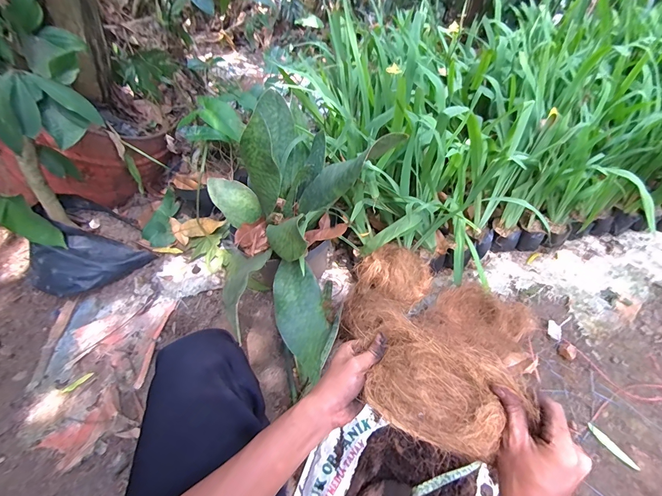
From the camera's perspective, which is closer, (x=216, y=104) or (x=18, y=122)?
(x=18, y=122)

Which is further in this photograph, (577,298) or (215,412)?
(577,298)

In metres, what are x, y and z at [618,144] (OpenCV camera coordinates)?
(0.768, -0.276, 0.904)

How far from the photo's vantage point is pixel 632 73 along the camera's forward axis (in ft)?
3.138

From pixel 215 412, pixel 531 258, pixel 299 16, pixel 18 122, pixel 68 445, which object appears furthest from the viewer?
pixel 299 16

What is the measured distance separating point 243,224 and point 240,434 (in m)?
0.480

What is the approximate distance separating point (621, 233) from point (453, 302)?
2.187ft

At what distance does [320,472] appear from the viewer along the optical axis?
0.636m

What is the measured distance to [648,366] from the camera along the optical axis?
2.655 ft

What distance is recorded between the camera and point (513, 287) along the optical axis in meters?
0.940

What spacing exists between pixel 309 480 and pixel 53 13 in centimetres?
113.4

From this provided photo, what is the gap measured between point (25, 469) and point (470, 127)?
1.222m

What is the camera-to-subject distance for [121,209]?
3.935 feet

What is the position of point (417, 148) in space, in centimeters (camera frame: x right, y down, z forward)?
(20.5, -23.6, 80.1)

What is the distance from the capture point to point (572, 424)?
0.725 m

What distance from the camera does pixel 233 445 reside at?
0.423 m

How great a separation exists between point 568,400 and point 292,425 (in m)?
0.693

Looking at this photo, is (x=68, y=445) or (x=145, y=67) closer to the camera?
(x=68, y=445)

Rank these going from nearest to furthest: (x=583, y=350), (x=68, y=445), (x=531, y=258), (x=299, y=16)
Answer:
(x=68, y=445) < (x=583, y=350) < (x=531, y=258) < (x=299, y=16)

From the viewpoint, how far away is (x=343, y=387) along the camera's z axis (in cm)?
39.8

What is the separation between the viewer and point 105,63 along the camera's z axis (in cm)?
92.4

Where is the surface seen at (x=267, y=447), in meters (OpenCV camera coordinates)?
(-0.072, 0.227, 0.383)

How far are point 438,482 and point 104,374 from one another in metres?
0.782
